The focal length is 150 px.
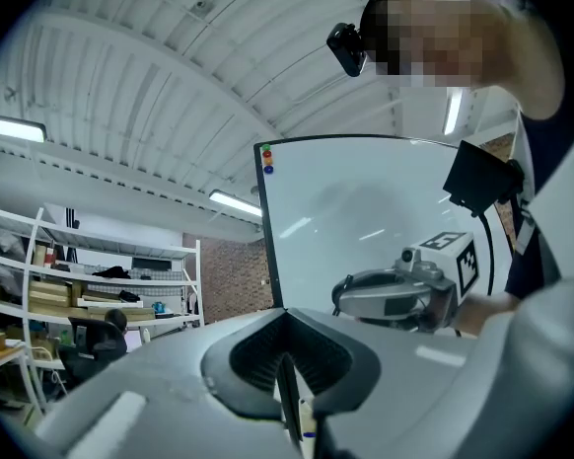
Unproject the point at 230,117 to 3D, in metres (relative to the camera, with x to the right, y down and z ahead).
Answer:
(-0.573, -1.160, 1.270)

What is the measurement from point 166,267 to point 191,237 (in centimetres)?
136.0

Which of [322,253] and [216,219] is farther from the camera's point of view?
[216,219]

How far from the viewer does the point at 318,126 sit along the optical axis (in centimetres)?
157.9

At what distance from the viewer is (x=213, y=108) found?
3.683ft

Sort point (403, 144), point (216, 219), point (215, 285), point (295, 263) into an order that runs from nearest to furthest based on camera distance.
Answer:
point (295, 263), point (403, 144), point (216, 219), point (215, 285)

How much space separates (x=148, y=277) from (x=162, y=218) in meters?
1.179

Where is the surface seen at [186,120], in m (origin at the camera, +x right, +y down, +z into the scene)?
(-1.011, -1.123, 1.143)

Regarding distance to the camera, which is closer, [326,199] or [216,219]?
[326,199]

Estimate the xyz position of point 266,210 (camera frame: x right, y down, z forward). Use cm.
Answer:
(-5.2, -4.9, 38.2)

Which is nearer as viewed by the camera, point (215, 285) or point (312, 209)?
point (312, 209)

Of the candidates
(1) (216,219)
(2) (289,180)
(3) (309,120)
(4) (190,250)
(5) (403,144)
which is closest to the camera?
(2) (289,180)

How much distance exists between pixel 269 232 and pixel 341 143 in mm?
401

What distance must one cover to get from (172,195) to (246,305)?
121.31 inches

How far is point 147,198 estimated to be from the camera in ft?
5.954

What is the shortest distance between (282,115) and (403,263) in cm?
176.8

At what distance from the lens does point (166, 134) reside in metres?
1.181

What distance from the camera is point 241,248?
3960 millimetres

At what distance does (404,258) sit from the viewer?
0.186 m

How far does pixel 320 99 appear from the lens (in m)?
1.250

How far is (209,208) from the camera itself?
241.2cm

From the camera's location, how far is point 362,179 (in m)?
0.412

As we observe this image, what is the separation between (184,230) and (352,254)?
2.905m
